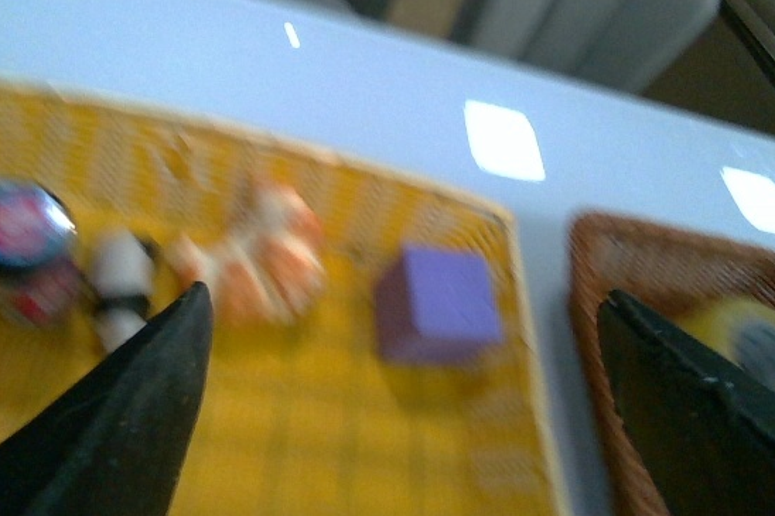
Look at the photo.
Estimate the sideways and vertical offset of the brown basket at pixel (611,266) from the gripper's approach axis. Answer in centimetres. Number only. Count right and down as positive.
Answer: (+20.7, +21.6)
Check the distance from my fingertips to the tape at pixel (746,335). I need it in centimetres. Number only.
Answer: 40.5
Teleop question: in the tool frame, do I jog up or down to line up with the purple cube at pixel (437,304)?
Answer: down
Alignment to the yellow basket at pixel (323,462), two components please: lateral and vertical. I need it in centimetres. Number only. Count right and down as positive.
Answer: (-2.3, +22.5)
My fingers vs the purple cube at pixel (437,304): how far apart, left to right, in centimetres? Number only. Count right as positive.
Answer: +4.5
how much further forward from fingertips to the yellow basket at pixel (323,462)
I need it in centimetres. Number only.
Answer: 12.0
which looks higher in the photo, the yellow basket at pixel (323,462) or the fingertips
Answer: the fingertips
